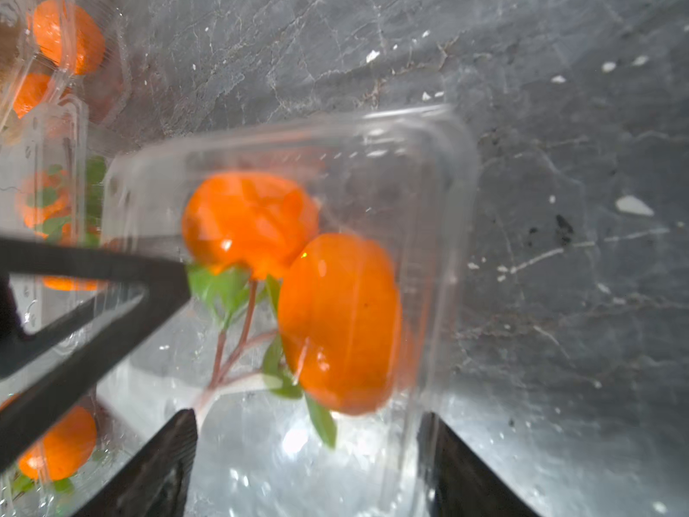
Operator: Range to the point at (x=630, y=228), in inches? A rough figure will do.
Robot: Roughly 4 in
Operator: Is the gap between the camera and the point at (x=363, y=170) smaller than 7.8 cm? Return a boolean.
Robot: False
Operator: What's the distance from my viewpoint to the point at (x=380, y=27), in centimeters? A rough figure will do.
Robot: Roughly 15 cm
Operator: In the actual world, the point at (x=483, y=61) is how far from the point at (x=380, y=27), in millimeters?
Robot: Roughly 54 mm
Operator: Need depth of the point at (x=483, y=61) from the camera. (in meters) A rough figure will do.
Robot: Roughly 0.13 m
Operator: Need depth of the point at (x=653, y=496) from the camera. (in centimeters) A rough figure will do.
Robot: Roughly 11 cm
